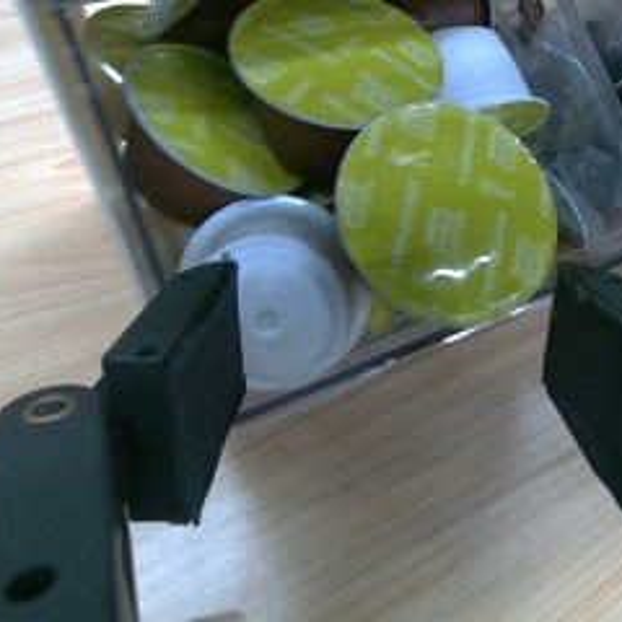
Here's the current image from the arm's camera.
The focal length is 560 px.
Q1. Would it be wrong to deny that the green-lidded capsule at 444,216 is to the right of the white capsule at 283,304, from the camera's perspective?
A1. Yes

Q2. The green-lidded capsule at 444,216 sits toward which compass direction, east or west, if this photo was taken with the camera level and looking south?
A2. West

